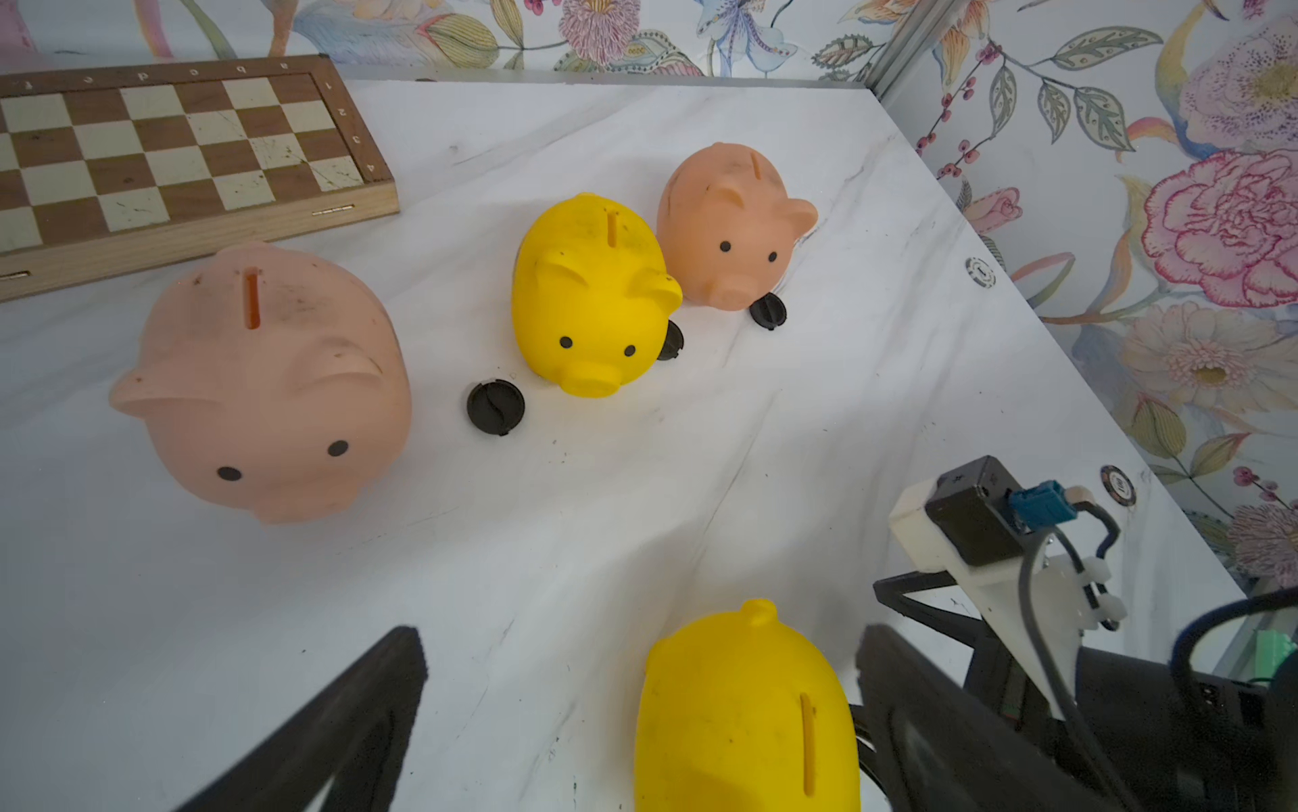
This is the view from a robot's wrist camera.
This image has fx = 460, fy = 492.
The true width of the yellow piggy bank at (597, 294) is 92 mm.
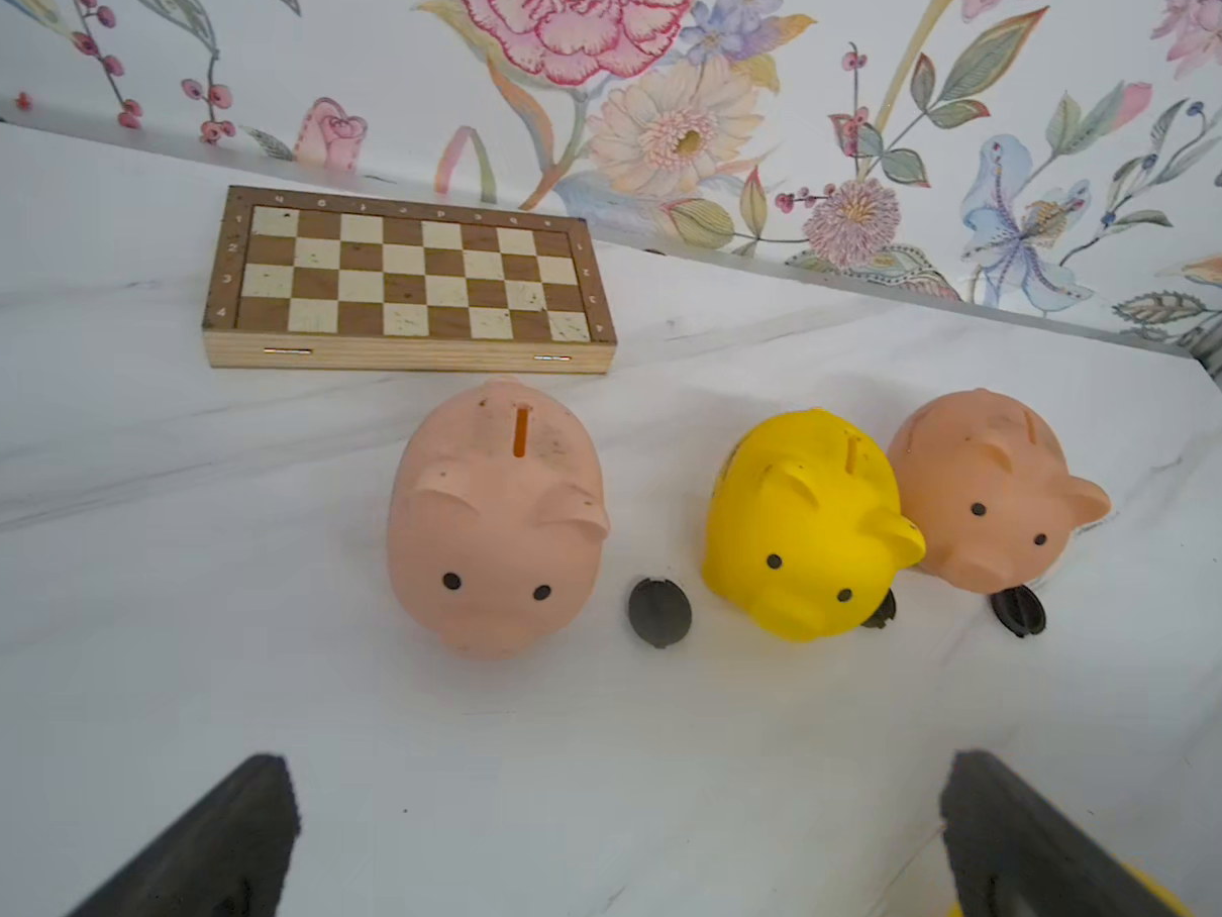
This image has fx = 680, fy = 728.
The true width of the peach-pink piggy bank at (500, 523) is 87 mm.
